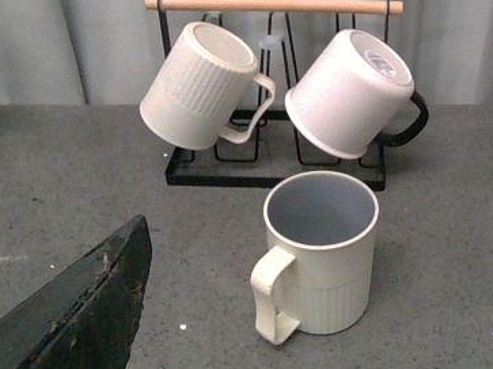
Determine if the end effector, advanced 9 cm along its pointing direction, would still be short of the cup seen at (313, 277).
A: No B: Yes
B
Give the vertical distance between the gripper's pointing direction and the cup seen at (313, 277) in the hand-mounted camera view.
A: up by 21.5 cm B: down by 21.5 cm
B
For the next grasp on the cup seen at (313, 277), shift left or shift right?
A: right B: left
B
